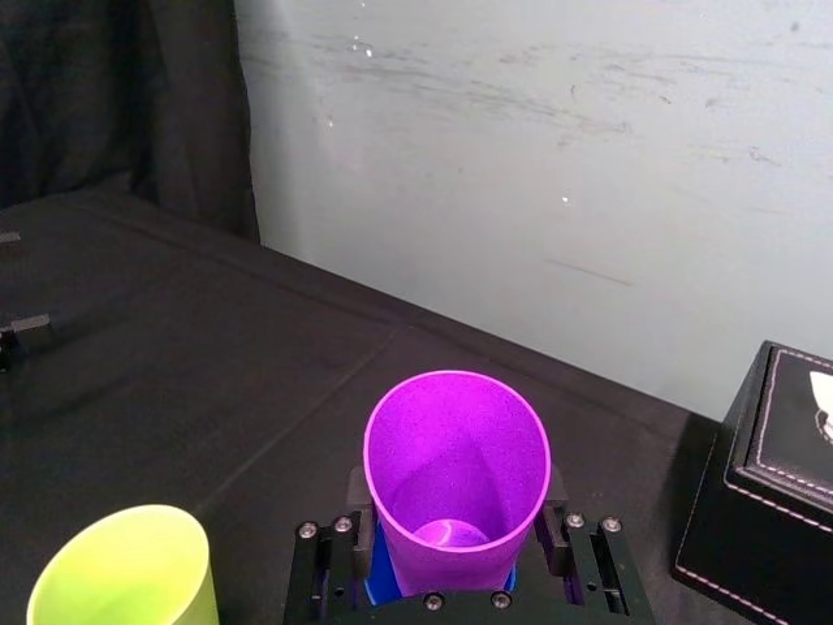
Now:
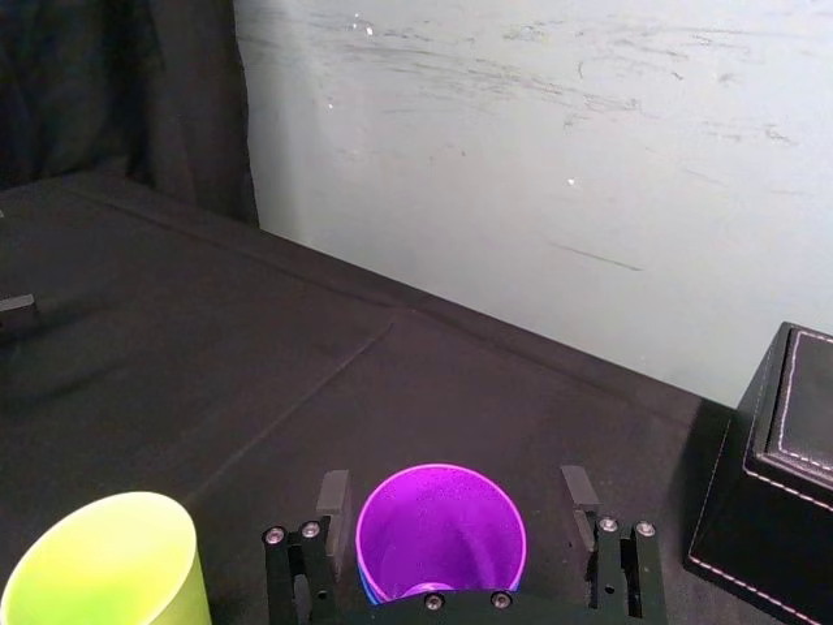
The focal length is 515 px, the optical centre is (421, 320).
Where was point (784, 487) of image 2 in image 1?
[762, 499]
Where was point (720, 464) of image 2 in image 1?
[706, 476]
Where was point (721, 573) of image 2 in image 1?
[706, 582]
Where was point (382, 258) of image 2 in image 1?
[380, 272]
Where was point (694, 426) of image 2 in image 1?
[682, 440]
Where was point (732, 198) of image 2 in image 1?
[720, 217]
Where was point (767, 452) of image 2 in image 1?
[746, 466]
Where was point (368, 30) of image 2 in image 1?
[368, 52]
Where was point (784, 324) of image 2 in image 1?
[765, 343]
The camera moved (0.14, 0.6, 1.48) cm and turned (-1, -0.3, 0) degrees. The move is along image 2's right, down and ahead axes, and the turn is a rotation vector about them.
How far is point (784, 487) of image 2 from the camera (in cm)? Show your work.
In image 1: (762, 499)
Lens distortion: small
With the camera's turn undone = (762, 499) rotated by (1, 0.3, 0) degrees = (764, 490)
Shift in x = 764 - 784 = -20 px
Pixels from centre = 764 - 421 = 343 px
Depth = (focal length * move right - pixels from centre * move ahead) / shift = (515 * 0.14 - 343 * 1.48) / (-20) = (72.1 - 507.64) / (-20) = -435.54 / (-20) = 21.8 cm
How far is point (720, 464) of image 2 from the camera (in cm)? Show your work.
In image 1: (706, 476)
Lens distortion: small
With the camera's turn undone = (706, 476) rotated by (1, 0.3, 0) degrees = (708, 467)
Shift in x = 708 - 720 = -12 px
Pixels from centre = 708 - 421 = 287 px
Depth = (focal length * move right - pixels from centre * move ahead) / shift = (515 * 0.14 - 287 * 1.48) / (-12) = (72.1 - 424.76) / (-12) = -352.66 / (-12) = 29.4 cm
